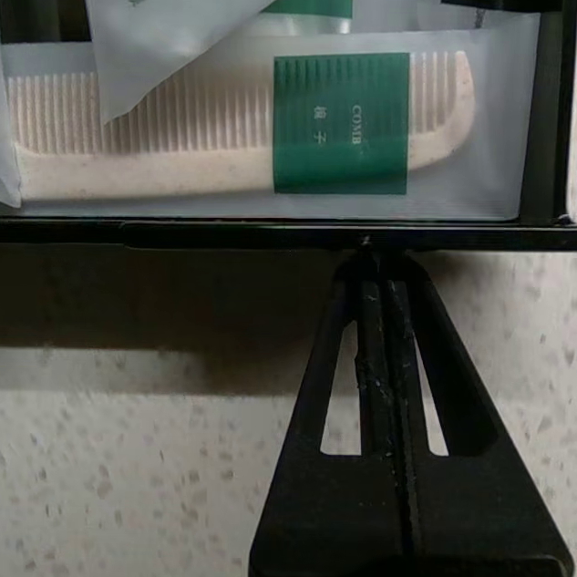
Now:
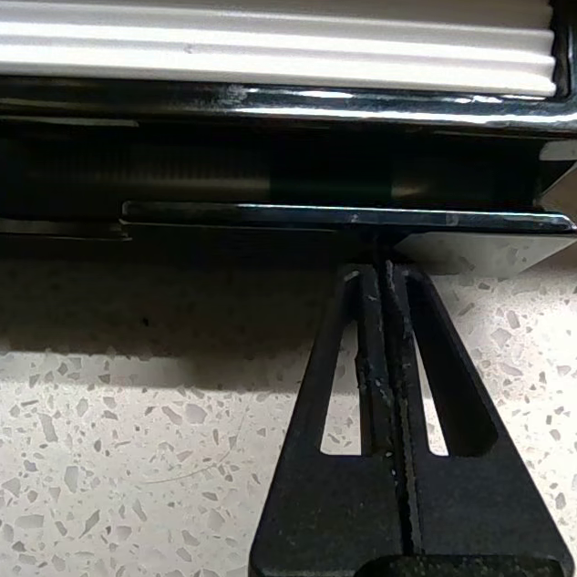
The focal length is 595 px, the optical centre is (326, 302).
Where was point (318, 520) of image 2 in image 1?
on the gripper
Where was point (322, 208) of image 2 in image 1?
moved
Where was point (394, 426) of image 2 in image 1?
on the gripper
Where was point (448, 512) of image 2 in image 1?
on the gripper
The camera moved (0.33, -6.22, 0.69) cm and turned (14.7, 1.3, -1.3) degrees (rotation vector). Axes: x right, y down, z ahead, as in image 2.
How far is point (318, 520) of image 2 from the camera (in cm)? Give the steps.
In image 1: it moves with the camera, so can't triangulate
Estimated depth ~ 7.4 cm
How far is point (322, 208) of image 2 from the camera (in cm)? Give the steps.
In image 1: it moved, so can't triangulate
Estimated depth ~ 11.2 cm
